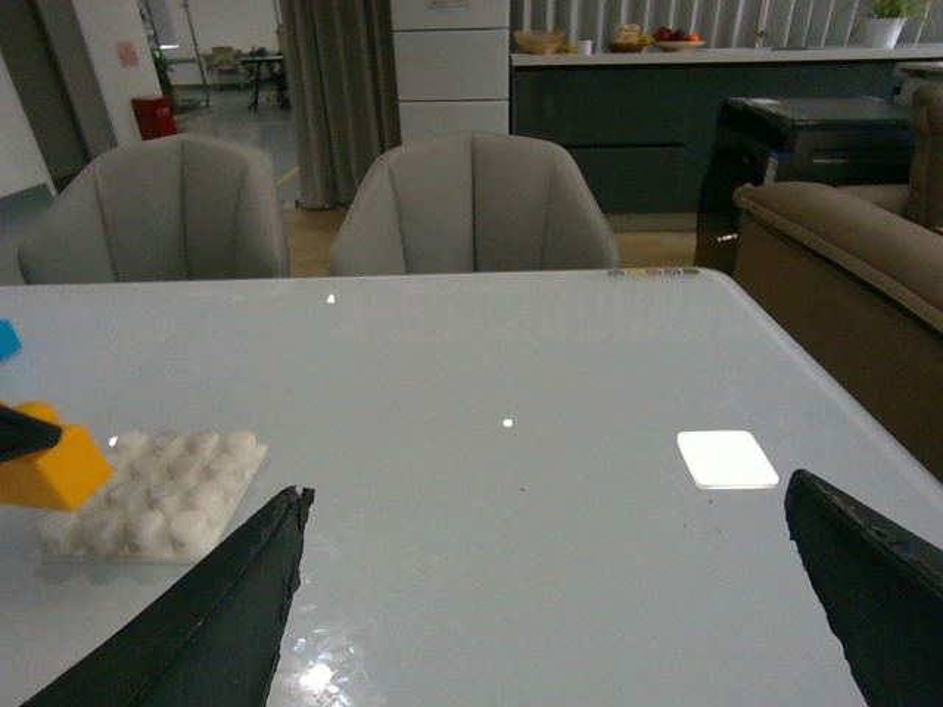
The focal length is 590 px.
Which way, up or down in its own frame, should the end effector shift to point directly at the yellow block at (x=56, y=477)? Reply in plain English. For pointing at the yellow block at (x=56, y=477), the required vertical shift in gripper coordinates is down.
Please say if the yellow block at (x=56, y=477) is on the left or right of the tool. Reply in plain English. To center on the yellow block at (x=56, y=477), the arm must translate left.
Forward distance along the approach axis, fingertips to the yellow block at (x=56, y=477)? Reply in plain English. The forward offset of the yellow block at (x=56, y=477) from the gripper's fingertips along the gripper's axis is 15.4 cm.
